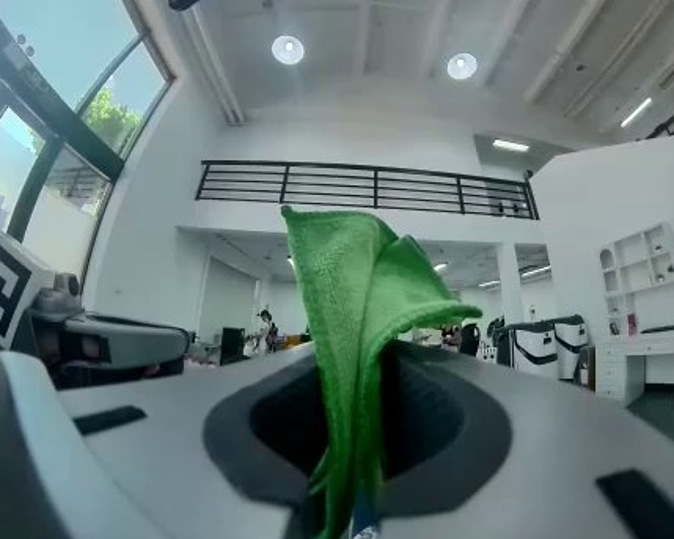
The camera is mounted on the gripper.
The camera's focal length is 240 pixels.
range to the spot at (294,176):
3.56 m
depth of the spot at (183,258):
3.62 m
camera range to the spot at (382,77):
3.72 m
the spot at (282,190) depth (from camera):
3.45 m
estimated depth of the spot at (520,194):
3.43 m
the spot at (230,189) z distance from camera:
3.53 m
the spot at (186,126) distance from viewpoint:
2.97 m
